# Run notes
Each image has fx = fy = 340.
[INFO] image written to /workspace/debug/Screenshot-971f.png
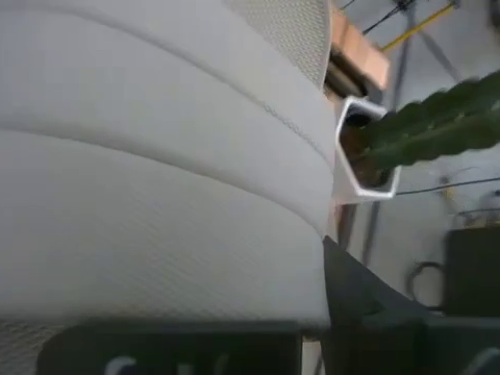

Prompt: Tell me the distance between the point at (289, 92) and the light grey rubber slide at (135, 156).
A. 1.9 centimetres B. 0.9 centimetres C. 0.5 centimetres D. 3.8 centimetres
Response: D. 3.8 centimetres

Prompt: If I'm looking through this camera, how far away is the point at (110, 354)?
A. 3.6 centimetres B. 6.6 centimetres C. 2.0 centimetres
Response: A. 3.6 centimetres

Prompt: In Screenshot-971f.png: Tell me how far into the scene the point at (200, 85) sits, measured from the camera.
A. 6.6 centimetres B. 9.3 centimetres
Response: A. 6.6 centimetres

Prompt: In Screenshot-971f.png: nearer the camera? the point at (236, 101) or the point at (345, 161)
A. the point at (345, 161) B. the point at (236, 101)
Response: B. the point at (236, 101)

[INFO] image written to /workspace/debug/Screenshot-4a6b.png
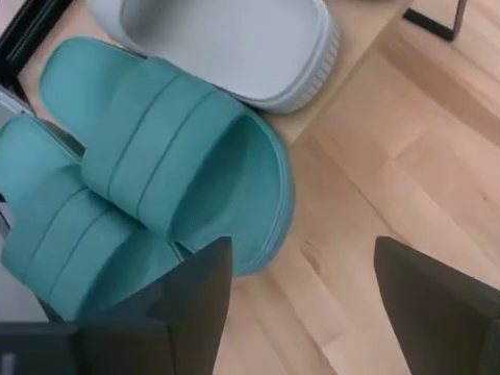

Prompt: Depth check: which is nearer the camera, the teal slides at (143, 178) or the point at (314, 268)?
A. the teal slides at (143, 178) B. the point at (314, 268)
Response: A. the teal slides at (143, 178)

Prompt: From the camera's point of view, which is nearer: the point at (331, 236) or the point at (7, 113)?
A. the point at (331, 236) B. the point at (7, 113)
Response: A. the point at (331, 236)

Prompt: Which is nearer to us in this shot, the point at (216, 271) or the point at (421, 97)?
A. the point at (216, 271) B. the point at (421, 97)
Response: A. the point at (216, 271)

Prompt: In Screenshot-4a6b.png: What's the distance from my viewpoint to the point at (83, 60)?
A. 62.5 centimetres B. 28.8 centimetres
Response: B. 28.8 centimetres

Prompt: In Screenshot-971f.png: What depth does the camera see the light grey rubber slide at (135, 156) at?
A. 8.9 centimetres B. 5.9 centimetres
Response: B. 5.9 centimetres

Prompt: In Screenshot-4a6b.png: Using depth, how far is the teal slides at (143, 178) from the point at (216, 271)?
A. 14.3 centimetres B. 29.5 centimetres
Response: A. 14.3 centimetres

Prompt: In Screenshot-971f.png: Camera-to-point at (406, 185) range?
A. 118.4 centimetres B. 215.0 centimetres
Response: B. 215.0 centimetres

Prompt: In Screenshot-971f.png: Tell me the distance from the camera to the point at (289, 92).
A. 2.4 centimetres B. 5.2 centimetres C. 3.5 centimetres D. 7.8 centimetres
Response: D. 7.8 centimetres

